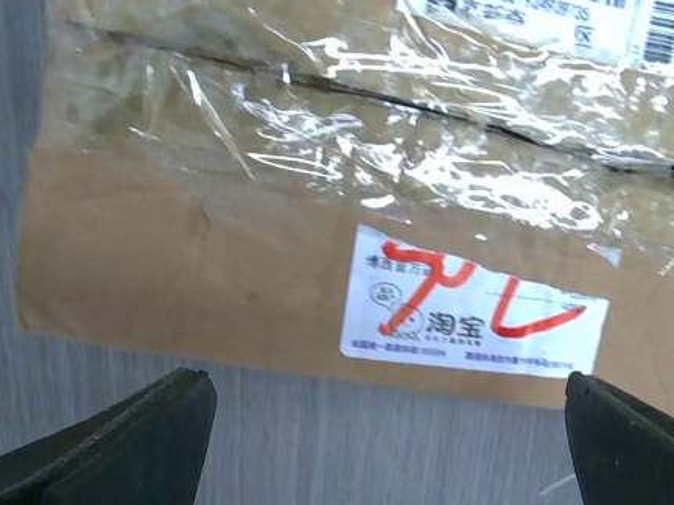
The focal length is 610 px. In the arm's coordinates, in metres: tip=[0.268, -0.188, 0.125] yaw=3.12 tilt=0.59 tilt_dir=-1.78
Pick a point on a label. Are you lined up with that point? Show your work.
Label: at (425, 307)
Where the gripper would land: (379, 357)
Gap right in the picture: about 0.013 m
Gap up in the picture: about 0.013 m
Picture right, in the arm's axes = (cos(yaw), sin(yaw)) = (cos(3.12), sin(3.12)) = (-1.000, 0.022)
Picture up, in the arm's axes = (-sin(yaw), cos(yaw)) = (-0.022, -1.000)
Move = gap right * picture right + gap up * picture up = 0.013 * (-1.000, 0.022) + 0.013 * (-0.022, -1.000) = (-0.013, -0.013) m
New position = tip + move = (0.268, -0.188) + (-0.013, -0.013) = (0.255, -0.201) m
Distance to move = sqrt((-0.013)^2 + (-0.013)^2) = 0.018 m
Lined up (within 0.02 m)? 0.018 < 0.02, so yes
